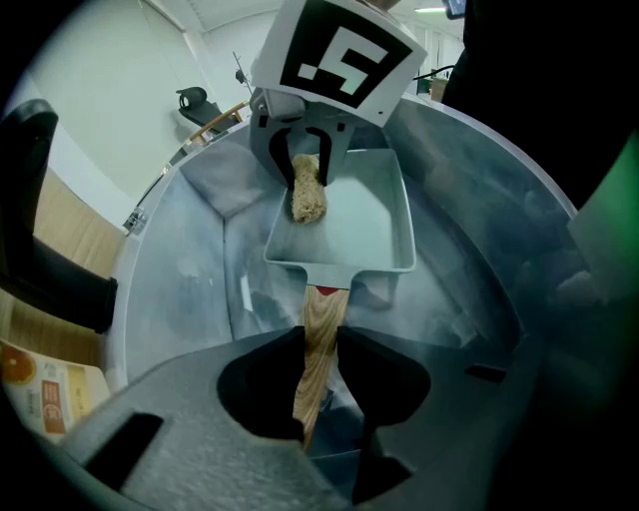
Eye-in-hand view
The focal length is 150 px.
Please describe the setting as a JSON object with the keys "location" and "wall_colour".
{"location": "indoors", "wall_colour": "white"}
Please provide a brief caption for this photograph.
Robotic grippers cleaning a pan
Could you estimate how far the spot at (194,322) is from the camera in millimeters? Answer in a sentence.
The spot at (194,322) sits 119 millimeters from the camera.
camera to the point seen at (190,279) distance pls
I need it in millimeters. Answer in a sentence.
From the viewpoint of this photo, the point seen at (190,279) is 138 millimeters away.
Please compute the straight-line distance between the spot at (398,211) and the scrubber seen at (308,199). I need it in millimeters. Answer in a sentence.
The scrubber seen at (308,199) lies at a distance from the spot at (398,211) of about 117 millimeters.
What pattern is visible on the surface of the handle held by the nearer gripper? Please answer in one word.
Woodgrain
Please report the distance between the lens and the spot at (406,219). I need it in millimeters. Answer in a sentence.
Measured from the camera, the spot at (406,219) is 150 millimeters away.
